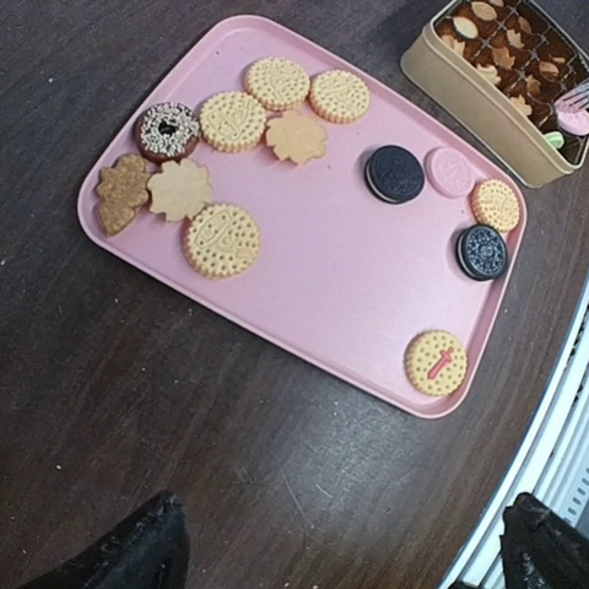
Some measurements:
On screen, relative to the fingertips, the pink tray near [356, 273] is higher.
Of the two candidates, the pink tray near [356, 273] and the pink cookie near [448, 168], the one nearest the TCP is the pink tray.
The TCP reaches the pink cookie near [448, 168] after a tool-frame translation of 0.084 m right, 0.059 m up and 0.274 m forward.
